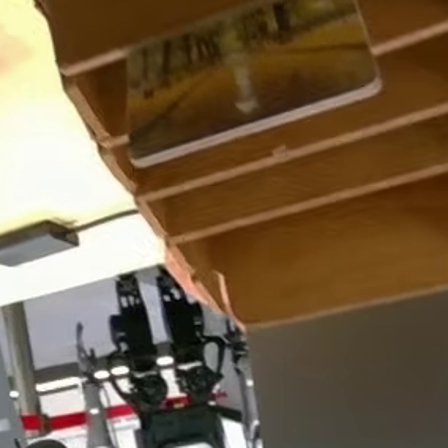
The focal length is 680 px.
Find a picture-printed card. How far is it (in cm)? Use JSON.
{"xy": [251, 67], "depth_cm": 14.9}
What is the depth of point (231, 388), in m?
2.539
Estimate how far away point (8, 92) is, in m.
0.336
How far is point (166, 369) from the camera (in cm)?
251.6
